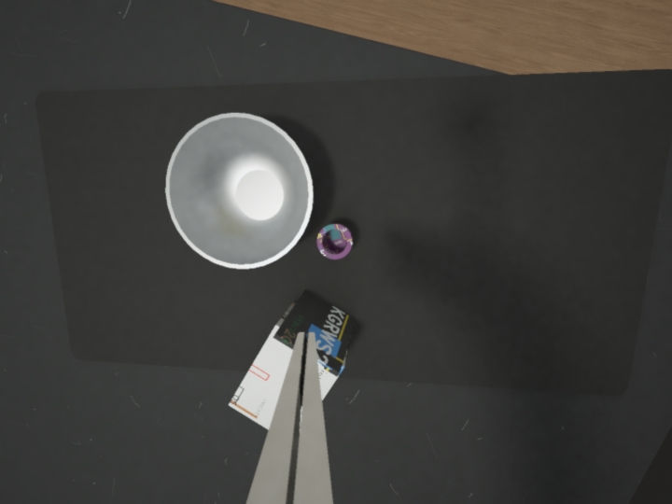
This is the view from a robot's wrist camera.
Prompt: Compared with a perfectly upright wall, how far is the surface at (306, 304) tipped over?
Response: 14 deg

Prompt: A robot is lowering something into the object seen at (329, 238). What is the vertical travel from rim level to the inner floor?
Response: 2.3 cm

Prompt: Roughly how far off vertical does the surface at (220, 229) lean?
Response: 36 deg

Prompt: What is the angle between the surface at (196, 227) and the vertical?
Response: 17 deg

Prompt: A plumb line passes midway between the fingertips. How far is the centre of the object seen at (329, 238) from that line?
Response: 2.4 cm

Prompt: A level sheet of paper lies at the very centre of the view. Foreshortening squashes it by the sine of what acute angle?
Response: 79 deg

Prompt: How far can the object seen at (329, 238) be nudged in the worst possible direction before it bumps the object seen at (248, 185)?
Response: 1.5 cm

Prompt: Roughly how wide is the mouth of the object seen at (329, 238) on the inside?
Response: 2.3 cm

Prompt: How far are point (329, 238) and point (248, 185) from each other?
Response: 9.4 cm

